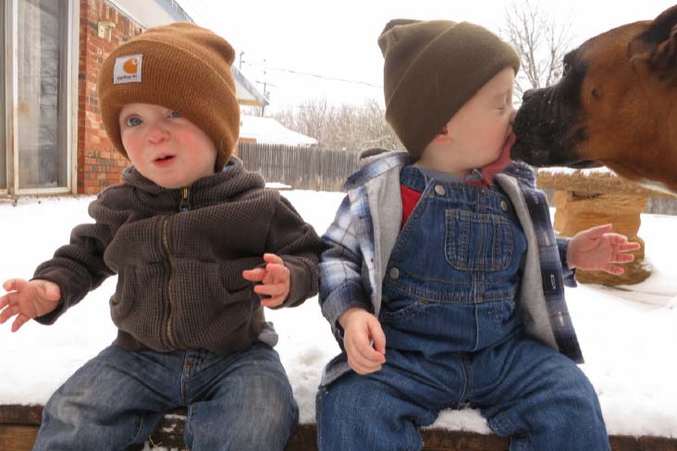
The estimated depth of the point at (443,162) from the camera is 36.7 inches.
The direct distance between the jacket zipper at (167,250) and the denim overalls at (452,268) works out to 13.6 inches.
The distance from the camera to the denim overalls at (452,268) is 34.8 inches.
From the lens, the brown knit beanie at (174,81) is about 34.9 inches away.
